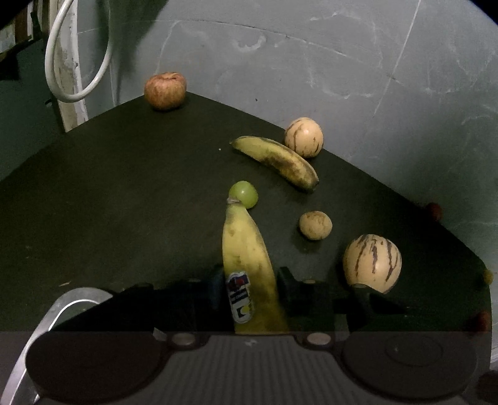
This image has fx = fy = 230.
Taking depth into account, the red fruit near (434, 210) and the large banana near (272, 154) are 0.25 meters apart.
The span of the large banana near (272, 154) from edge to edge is 0.03 meters.
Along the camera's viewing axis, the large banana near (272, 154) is 0.25 meters out.
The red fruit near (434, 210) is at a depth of 0.25 meters.
